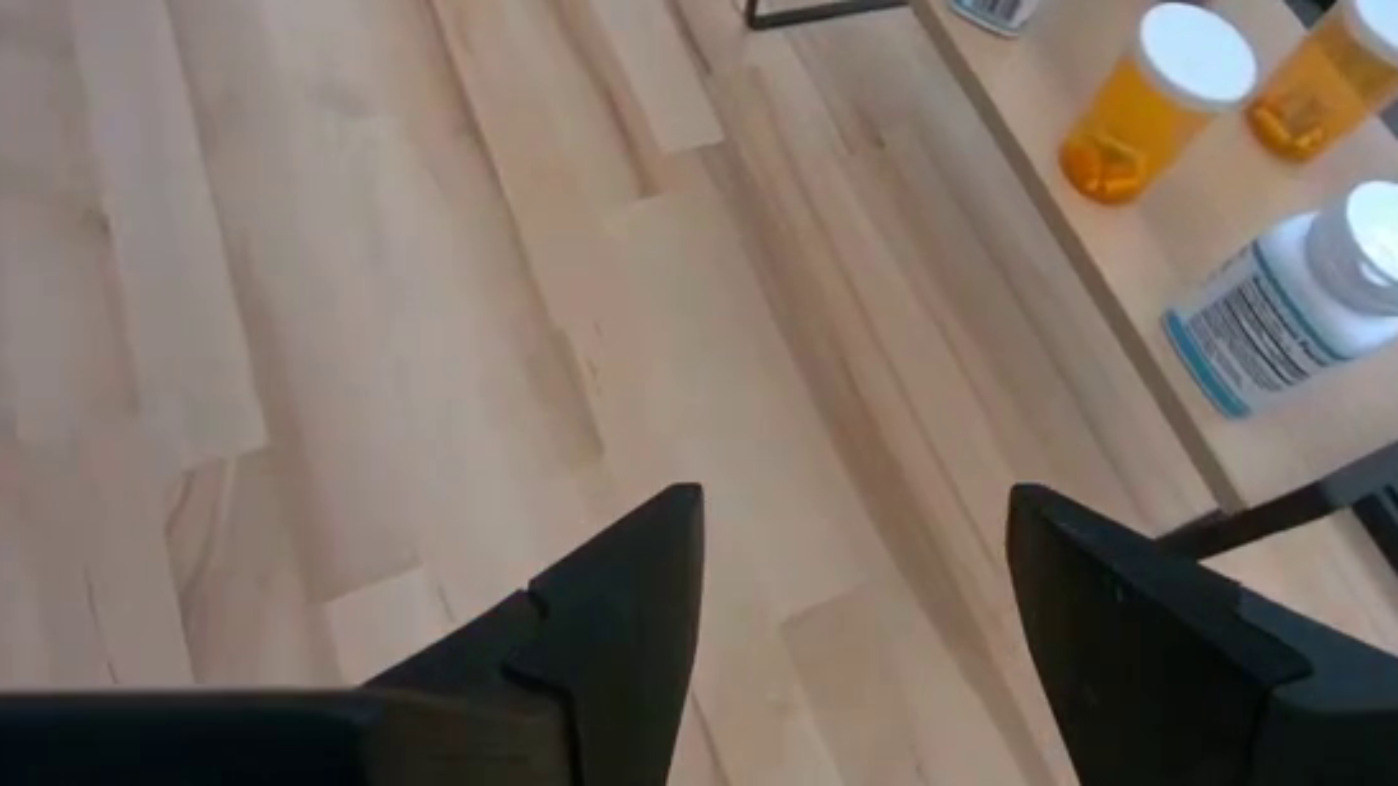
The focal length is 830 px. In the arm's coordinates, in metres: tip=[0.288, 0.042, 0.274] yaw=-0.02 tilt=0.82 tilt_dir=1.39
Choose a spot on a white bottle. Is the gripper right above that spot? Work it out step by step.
White bottle: at (1317, 294)
Where the gripper would land: (702, 695)
Error right in the picture: about 0.172 m
Error up in the picture: about 0.101 m
Picture right, in the arm's axes = (cos(yaw), sin(yaw)) = (cos(-0.02), sin(-0.02)) = (1.000, -0.020)
Picture up, in the arm's axes = (-sin(yaw), cos(yaw)) = (0.020, 1.000)
Move = error right * picture right + error up * picture up = 0.172 * (1.000, -0.020) + 0.101 * (0.020, 1.000) = (0.174, 0.098) m
Target = tip + move = (0.288, 0.042) + (0.174, 0.098) = (0.462, 0.140) m
Length of the move = sqrt(0.174^2 + 0.098^2) = 0.200 m
Lined up (within 0.02 m)? 0.200 >= 0.02, so no
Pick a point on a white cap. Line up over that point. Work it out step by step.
White cap: at (1192, 52)
Where the gripper would land: (702, 695)
Error right in the picture: about 0.147 m
Error up in the picture: about 0.195 m
Picture right, in the arm's axes = (cos(yaw), sin(yaw)) = (cos(-0.02), sin(-0.02)) = (1.000, -0.020)
Picture up, in the arm's axes = (-sin(yaw), cos(yaw)) = (0.020, 1.000)
Move = error right * picture right + error up * picture up = 0.147 * (1.000, -0.020) + 0.195 * (0.020, 1.000) = (0.151, 0.192) m
Target = tip + move = (0.288, 0.042) + (0.151, 0.192) = (0.439, 0.234) m
Length of the move = sqrt(0.151^2 + 0.192^2) = 0.244 m
Lined up already (within 0.02 m)? 0.244 >= 0.02, so no
